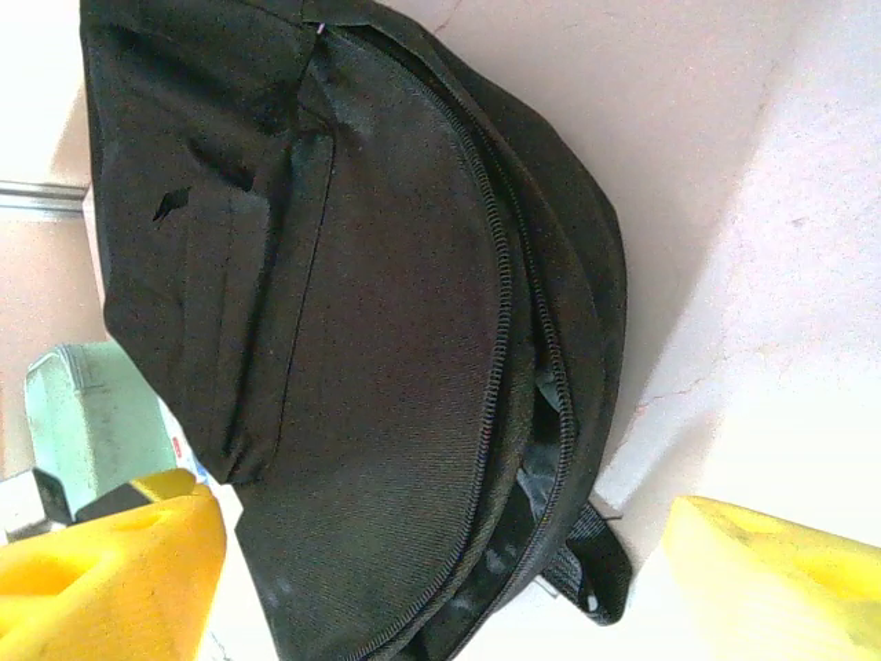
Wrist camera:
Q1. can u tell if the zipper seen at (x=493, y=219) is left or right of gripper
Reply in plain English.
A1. From the hand's current position, the zipper seen at (x=493, y=219) is to the right.

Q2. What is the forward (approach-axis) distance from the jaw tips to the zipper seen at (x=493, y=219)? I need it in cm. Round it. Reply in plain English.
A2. The approach depth from the fingertips to the zipper seen at (x=493, y=219) is about 10 centimeters.

